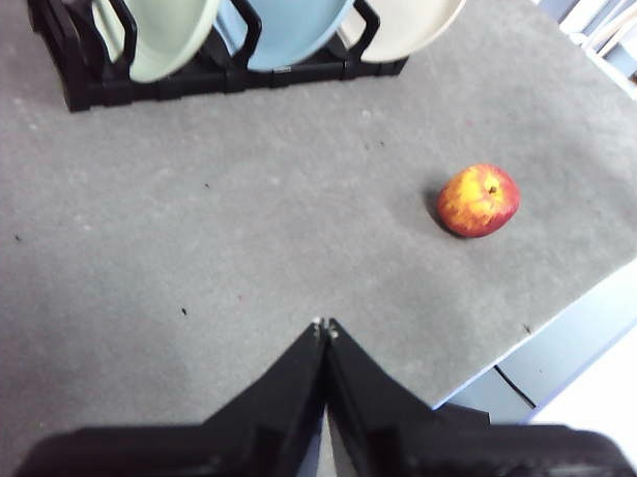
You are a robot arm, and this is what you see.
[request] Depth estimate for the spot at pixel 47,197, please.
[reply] 356mm
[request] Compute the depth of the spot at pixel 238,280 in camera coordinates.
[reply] 373mm
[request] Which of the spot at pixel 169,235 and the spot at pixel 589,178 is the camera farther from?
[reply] the spot at pixel 589,178
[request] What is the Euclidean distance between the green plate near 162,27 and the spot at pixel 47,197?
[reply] 183mm
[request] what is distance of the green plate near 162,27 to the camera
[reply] 424mm
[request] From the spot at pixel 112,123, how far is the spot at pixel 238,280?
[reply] 182mm
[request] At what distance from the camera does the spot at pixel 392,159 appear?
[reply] 522mm
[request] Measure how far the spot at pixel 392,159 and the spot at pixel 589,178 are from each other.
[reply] 323mm
